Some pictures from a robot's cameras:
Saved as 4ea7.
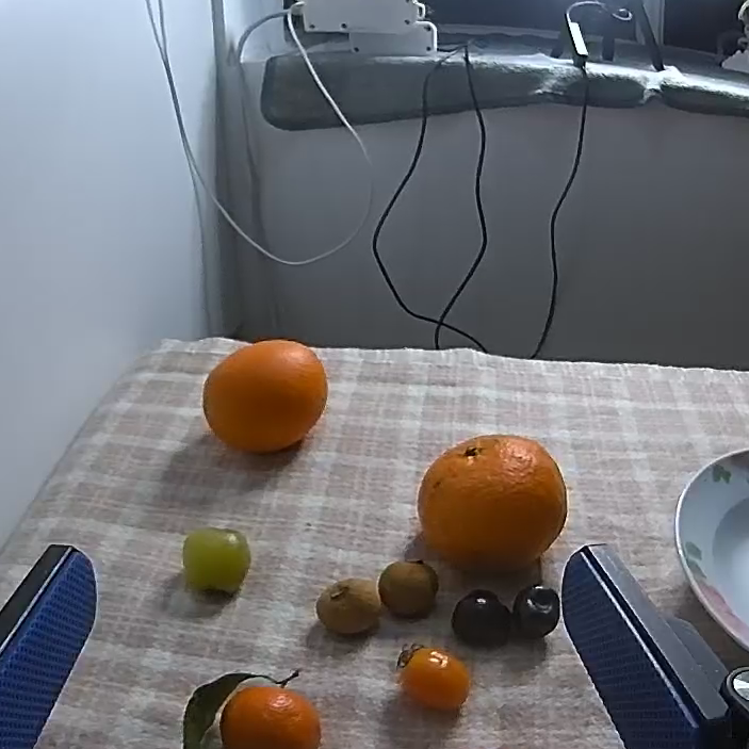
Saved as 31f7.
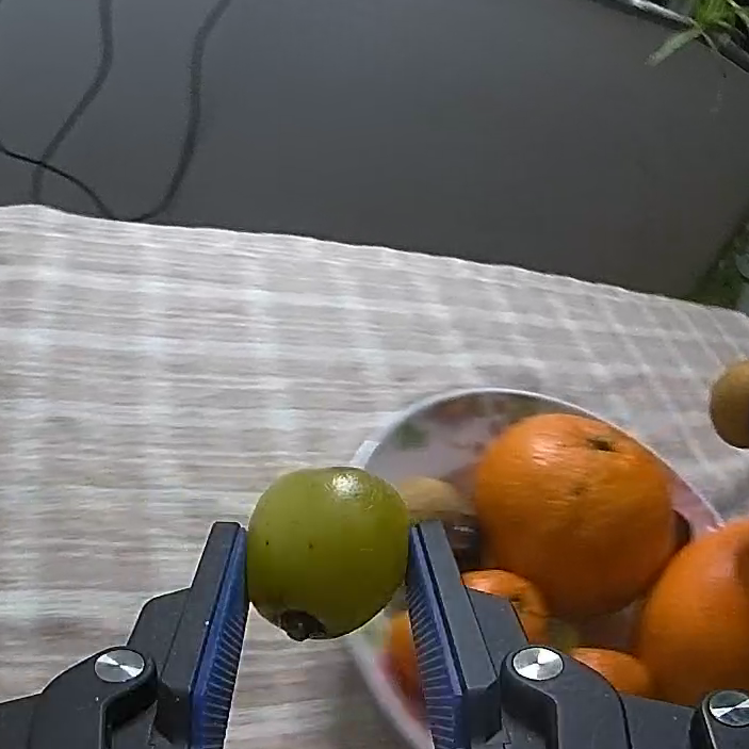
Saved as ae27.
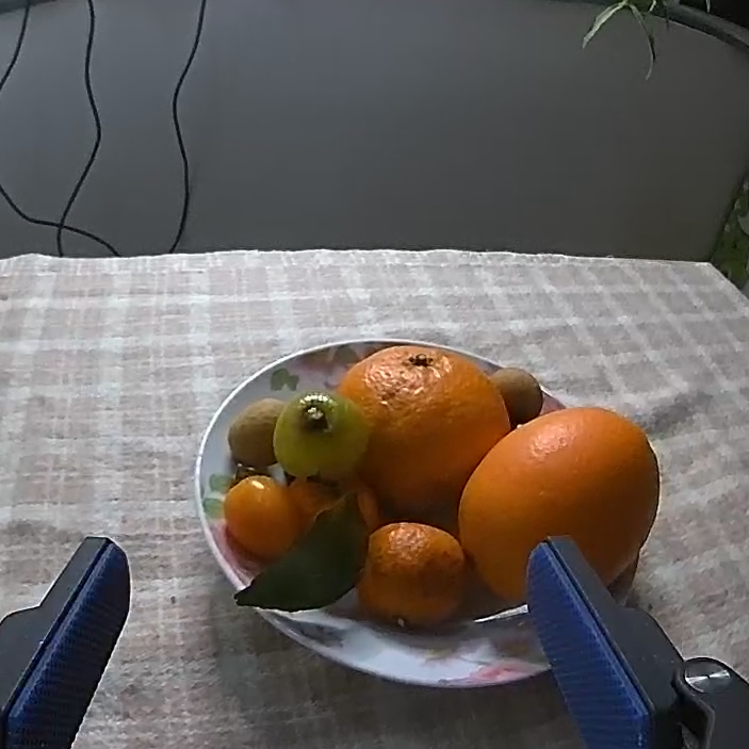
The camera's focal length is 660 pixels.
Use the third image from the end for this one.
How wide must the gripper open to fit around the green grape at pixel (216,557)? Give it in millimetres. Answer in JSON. {"answer_mm": 34}
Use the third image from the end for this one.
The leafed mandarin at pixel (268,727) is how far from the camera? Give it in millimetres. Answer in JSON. {"answer_mm": 214}
